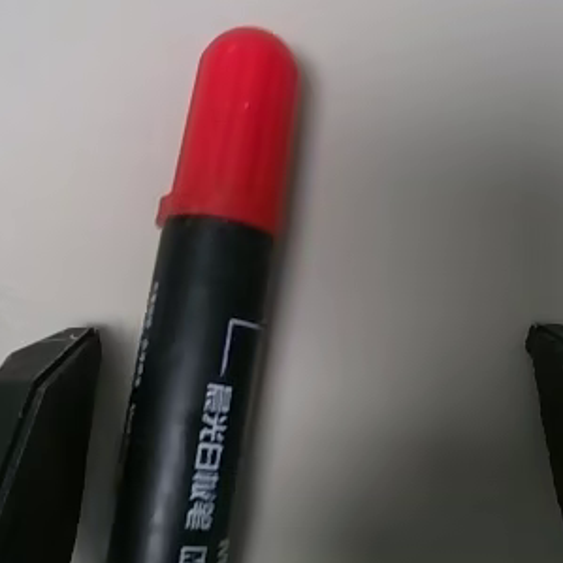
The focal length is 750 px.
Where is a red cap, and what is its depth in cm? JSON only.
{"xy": [232, 172], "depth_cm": 11.1}
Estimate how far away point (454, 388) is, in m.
0.124
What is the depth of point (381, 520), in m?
0.122
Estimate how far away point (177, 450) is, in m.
0.106
